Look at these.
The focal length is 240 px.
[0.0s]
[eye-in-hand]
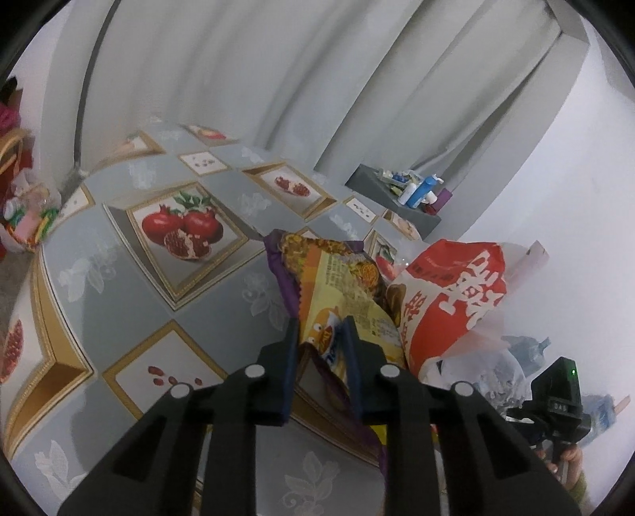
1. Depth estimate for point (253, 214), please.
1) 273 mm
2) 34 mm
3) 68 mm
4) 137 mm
1) 273 mm
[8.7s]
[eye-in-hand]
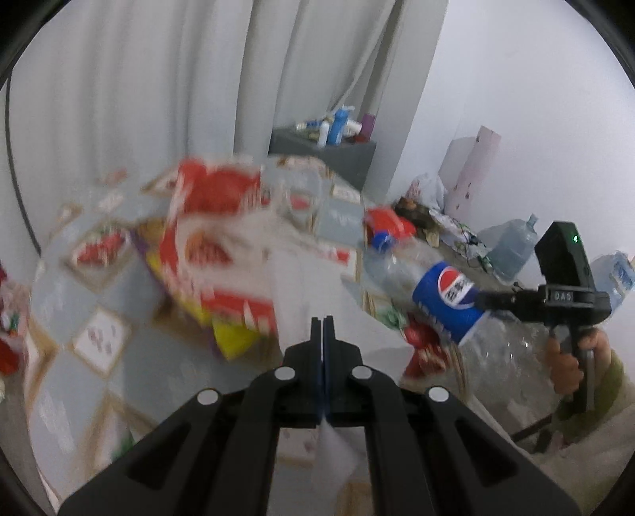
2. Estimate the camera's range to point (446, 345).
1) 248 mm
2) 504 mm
1) 248 mm
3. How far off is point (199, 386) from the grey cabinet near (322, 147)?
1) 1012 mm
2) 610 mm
1) 1012 mm
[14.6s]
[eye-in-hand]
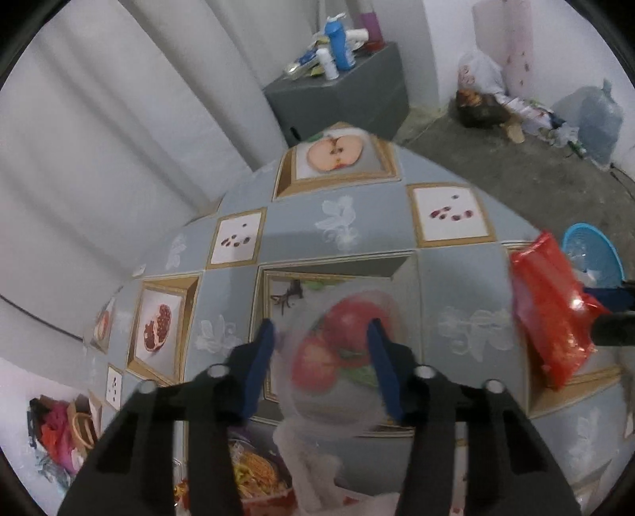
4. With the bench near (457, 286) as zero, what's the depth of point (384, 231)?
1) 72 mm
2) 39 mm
2) 39 mm
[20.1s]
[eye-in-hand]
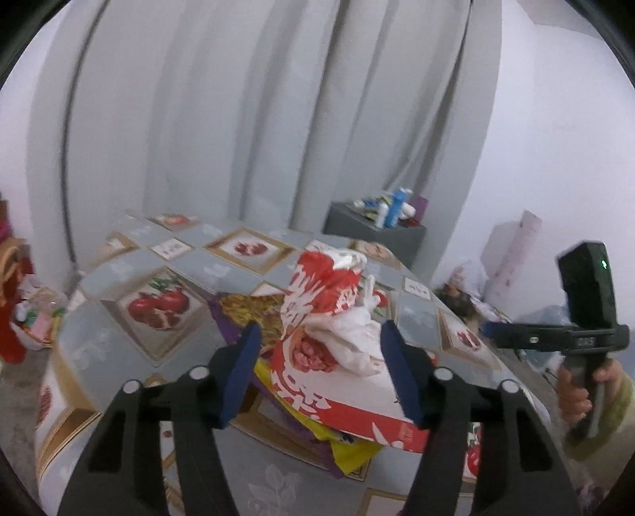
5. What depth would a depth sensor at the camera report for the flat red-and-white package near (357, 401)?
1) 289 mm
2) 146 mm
2) 146 mm
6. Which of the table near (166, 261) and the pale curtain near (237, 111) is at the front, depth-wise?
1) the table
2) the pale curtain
1) the table
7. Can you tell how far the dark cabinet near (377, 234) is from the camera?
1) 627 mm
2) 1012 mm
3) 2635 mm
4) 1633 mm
2) 1012 mm
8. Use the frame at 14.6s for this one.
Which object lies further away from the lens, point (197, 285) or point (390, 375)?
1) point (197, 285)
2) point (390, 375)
1) point (197, 285)
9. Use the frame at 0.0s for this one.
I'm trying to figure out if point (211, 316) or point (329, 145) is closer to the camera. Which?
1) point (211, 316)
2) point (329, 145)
1) point (211, 316)
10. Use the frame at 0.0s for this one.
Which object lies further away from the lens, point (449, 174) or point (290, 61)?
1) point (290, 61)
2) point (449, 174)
2) point (449, 174)
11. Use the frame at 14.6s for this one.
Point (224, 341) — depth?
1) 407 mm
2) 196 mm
2) 196 mm
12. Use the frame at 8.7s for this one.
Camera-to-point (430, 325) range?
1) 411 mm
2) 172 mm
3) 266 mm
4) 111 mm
3) 266 mm
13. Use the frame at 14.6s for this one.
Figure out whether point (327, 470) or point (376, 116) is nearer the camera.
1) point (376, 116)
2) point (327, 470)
2) point (327, 470)
